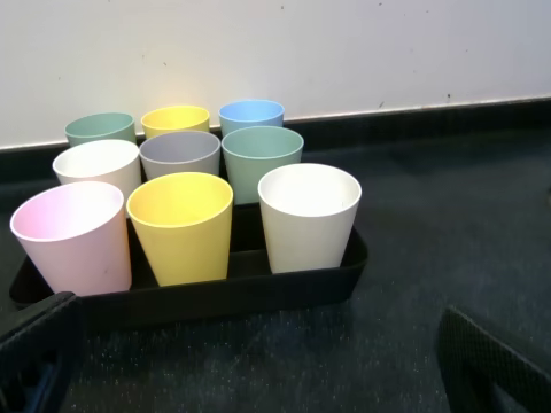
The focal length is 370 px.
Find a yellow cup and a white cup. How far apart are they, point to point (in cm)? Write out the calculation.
Yellow cup: pixel (180, 204), depth ≈ 29.7 cm
White cup: pixel (310, 193), depth ≈ 29.8 cm
Gap across the image ≈ 10.4 cm
Depth gap = 29.8 − 29.7 = 0.1 cm
Total distance = √(gap across the image² + depth gap²) = √(10.4² + 0.1²) = 10.4 cm
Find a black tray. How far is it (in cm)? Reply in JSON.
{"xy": [254, 291], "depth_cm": 27.0}
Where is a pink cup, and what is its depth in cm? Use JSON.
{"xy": [68, 224], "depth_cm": 28.1}
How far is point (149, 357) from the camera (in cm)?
25.6
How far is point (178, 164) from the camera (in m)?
0.312
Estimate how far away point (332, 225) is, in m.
0.243
